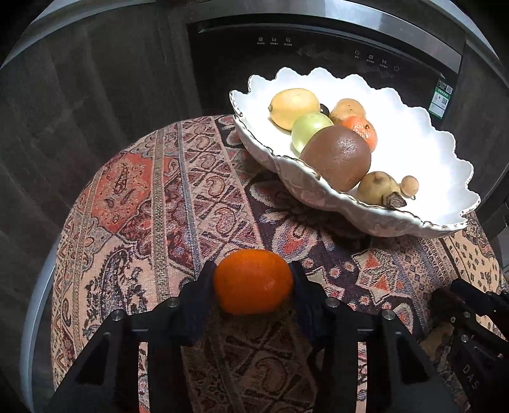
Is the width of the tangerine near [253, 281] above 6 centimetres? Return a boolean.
False

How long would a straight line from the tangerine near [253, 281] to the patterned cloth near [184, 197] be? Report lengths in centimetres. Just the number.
12.2

